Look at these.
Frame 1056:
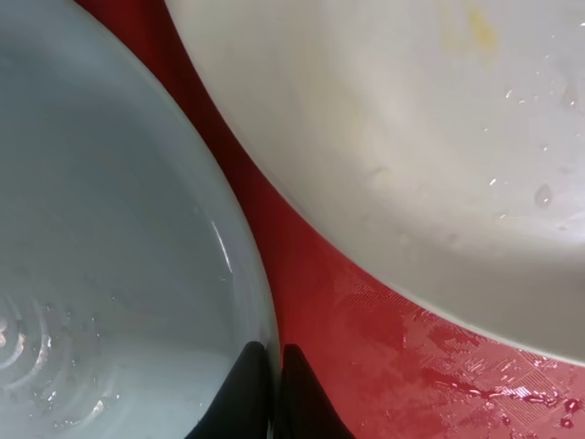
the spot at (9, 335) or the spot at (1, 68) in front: the spot at (1, 68)
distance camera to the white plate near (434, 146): 8.4 cm
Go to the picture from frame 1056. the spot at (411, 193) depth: 8.7 cm
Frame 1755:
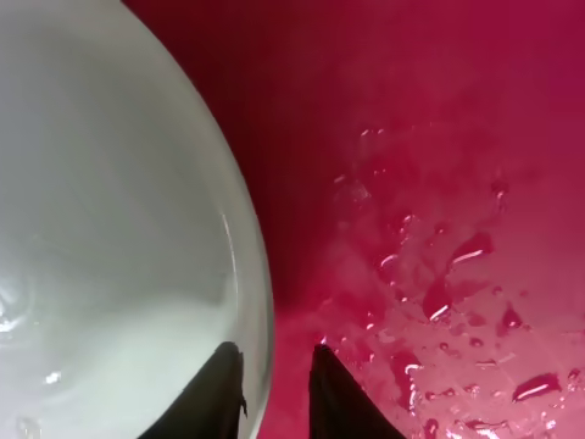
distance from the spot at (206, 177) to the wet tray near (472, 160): 6.9 cm
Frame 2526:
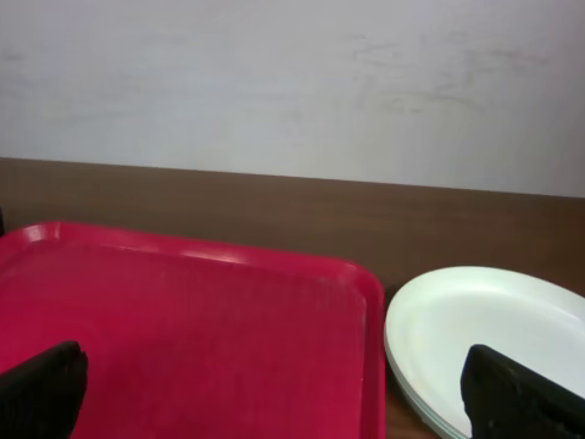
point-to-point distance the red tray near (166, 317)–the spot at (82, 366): 26.1 cm
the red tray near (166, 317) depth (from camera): 34.3 cm
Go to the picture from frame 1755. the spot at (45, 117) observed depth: 10.6 cm
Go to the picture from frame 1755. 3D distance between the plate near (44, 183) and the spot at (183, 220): 4.3 cm
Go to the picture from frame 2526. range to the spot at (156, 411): 26.4 cm
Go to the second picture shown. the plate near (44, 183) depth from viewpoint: 11.0 cm
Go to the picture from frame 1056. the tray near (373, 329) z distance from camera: 10.2 cm
